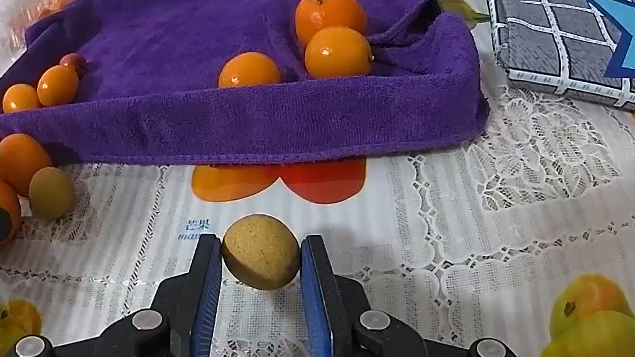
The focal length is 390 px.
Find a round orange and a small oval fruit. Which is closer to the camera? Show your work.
Round orange: at (324, 8), depth ~ 20.6 cm
Small oval fruit: at (59, 85), depth ~ 25.5 cm
Depths: 20.6 < 25.5
Answer: round orange
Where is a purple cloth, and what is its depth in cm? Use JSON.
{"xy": [157, 39], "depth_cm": 30.5}
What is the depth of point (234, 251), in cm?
11.5
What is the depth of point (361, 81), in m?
0.15
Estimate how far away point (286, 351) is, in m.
0.12
